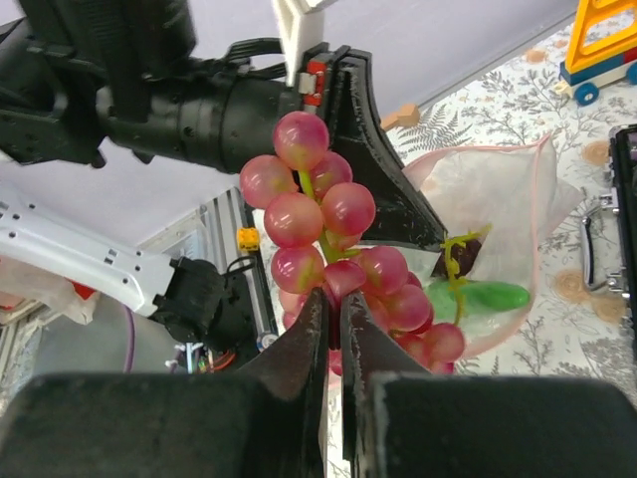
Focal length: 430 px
Is the surface at [13, 208] located more distant from the camera compared to the surface at [15, 90]? Return a boolean.
True

What's the z-distance of the surface at [37, 231] from the camera in inches?
About 16.8 inches

Camera-to-surface at [9, 370] range in inches?
About 32.3 inches

If I'm looking through this camera, how far away is the surface at [176, 39] in inches?
About 8.0 inches

How far away from the viewer does the surface at [428, 275] sit in inches?
About 10.3 inches

For the log: distance between the surface at [428, 275] and the surface at [37, 231] in inches?
About 15.0 inches

Looking at this photo, what's the depth of the surface at [203, 93] in inches?
About 8.9 inches

How much distance lies between the surface at [9, 370] and the surface at [203, 93], point to point in inches?
About 33.5 inches

